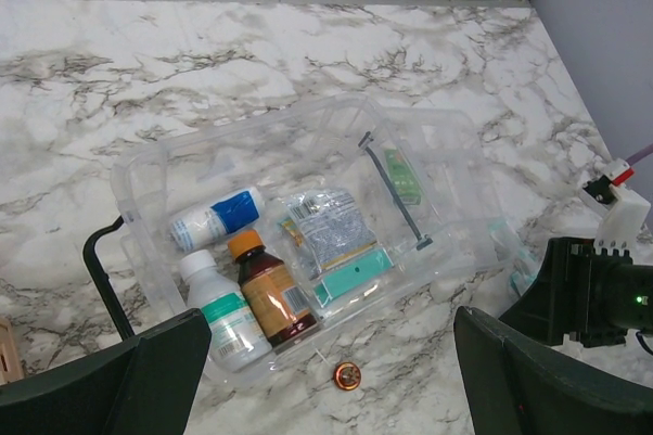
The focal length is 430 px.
Query: Would sliding the green pack seen at (399,176) a little rightward in the image bring it nearer to the brown bottle seen at (273,296)?
A) yes
B) no
Result: B
Query: Excluding the object nearer the right edge of the view, which one remains, the green-label bottle seen at (226,321) or the green pack seen at (399,176)?
A) the green pack
B) the green-label bottle
Result: B
Query: Is this statement true or false: the blue-label bottle seen at (217,219) is not to the left of the copper disc seen at (347,373)?
A) false
B) true
Result: A
Query: In the camera image, the foil sachet seen at (329,228) is present on which side of the blue-label bottle seen at (217,219): right or left?
A) right
B) left
Result: A
Query: If someone behind the camera can't find the green-label bottle seen at (226,321), should I say check to the right or left of the teal packet seen at (349,283)?
A) right
B) left
Result: B
Query: From the camera's view, if the gripper moved a little leftward, would the space between it and the brown bottle seen at (273,296) get larger or smaller?
A) smaller
B) larger
Result: A
